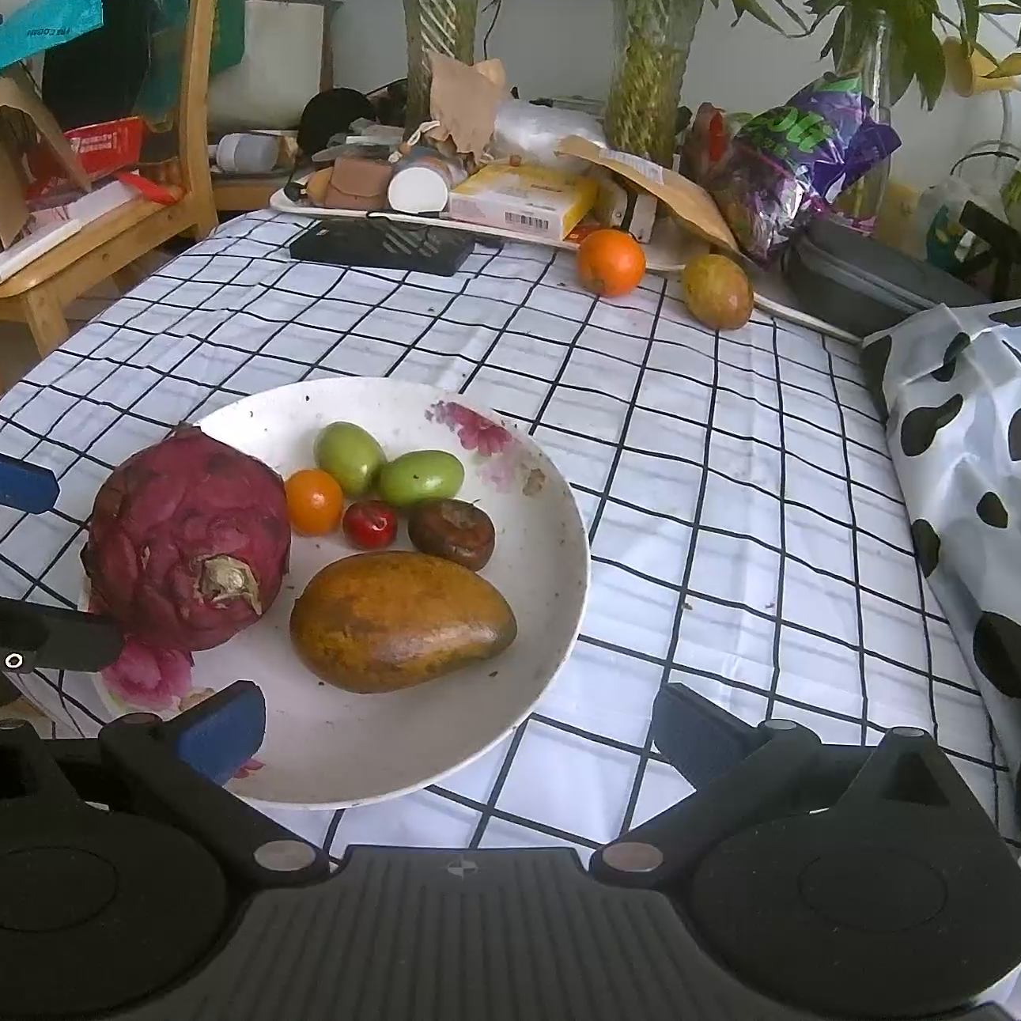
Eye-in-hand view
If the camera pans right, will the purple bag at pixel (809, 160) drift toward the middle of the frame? Yes.
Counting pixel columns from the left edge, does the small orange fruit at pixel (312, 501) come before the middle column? Yes.
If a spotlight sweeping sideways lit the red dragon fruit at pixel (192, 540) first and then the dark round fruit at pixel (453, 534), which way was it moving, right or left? Right.
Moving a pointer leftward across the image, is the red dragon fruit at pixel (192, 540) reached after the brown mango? Yes.
